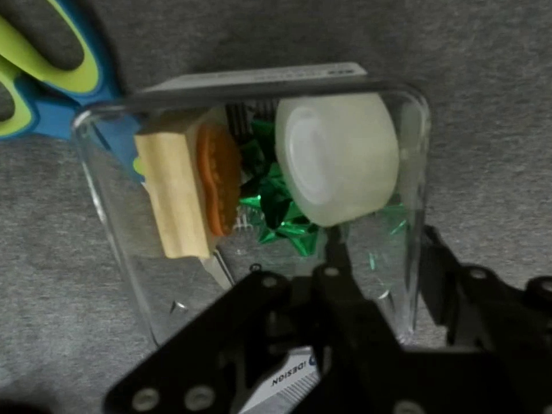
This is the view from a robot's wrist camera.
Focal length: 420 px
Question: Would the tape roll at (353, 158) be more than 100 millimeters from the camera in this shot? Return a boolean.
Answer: true

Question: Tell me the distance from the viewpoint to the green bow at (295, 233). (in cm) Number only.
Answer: 20.4

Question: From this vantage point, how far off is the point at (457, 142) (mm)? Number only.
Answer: 193

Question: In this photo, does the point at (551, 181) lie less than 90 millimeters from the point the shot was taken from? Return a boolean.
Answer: false

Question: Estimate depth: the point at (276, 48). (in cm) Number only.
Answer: 17.9

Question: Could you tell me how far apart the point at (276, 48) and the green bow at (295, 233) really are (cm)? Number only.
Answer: 8.5

